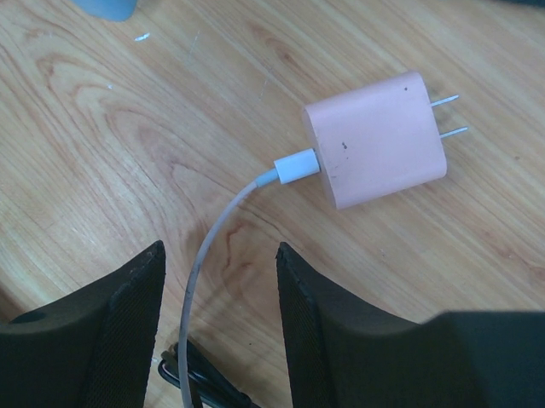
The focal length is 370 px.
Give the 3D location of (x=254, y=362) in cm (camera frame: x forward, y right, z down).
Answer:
(17.3, -0.9, 7.5)

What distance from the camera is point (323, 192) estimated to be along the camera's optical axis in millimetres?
164

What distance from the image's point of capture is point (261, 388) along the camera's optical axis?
6.87 inches

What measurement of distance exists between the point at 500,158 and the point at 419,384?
152 mm

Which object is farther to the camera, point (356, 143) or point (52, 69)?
point (52, 69)

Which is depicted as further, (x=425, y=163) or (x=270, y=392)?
(x=270, y=392)

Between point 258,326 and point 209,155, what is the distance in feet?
0.269

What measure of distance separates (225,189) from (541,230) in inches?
5.36

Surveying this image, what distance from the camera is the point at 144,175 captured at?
6.37 inches

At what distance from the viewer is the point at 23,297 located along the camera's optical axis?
16.8 centimetres

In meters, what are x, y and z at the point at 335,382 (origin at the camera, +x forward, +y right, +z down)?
(0.061, 0.010, 0.029)

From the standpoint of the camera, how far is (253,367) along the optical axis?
0.173 meters

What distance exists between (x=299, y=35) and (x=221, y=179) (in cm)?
7.0

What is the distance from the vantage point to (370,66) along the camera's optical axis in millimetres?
158

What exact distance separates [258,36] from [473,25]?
0.088 m

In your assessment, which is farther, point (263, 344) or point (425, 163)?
point (263, 344)

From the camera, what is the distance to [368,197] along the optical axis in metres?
0.140

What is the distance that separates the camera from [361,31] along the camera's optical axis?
15.6 centimetres

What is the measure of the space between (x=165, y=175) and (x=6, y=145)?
78 millimetres

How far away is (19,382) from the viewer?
0.051 meters

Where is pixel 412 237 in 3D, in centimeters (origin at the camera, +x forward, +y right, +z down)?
(16.7, 6.0, 1.4)
